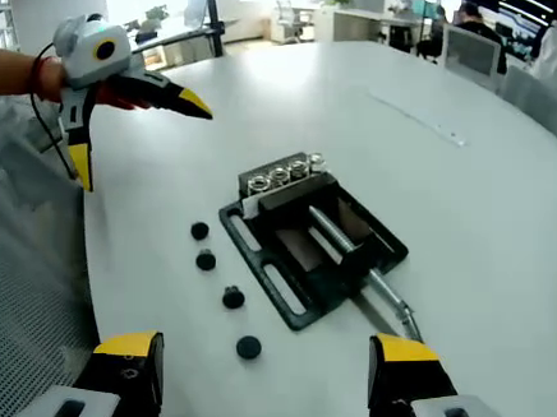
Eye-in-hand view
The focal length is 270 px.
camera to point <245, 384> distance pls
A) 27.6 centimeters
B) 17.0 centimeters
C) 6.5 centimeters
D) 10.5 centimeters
B
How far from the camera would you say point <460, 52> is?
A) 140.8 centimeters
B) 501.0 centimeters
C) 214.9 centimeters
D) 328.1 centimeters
A
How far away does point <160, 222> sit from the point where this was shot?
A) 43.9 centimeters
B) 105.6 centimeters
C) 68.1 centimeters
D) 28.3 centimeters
D
